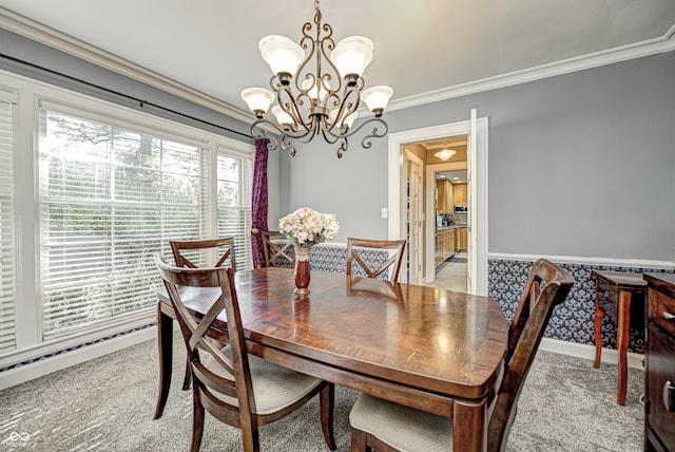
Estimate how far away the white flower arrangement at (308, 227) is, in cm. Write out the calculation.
Opposite edges: (278, 227), (339, 227)
True size ≈ 33.5 cm
Size in the image = 339 - 278 = 61 px
Focal length ≈ 270 px
Depth = focal length · true size / size in the image = 270 · 33.5 / 61 = 148.3 cm
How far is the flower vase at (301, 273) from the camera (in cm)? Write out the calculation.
Opposite edges: (302, 246), (302, 295)
True size ≈ 27.9 cm
Size in the image = 295 - 246 = 49 px
Depth = focal length · true size / size in the image = 270 · 27.9 / 49 = 153.7 cm
